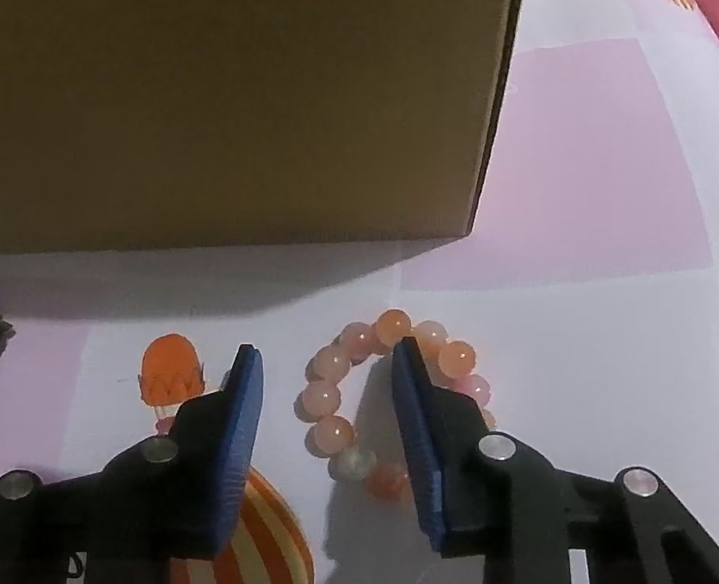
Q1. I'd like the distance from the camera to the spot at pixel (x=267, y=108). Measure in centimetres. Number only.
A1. 8.9

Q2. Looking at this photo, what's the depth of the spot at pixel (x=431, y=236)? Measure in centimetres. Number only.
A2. 14.4

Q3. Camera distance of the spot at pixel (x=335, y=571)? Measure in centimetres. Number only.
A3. 11.3

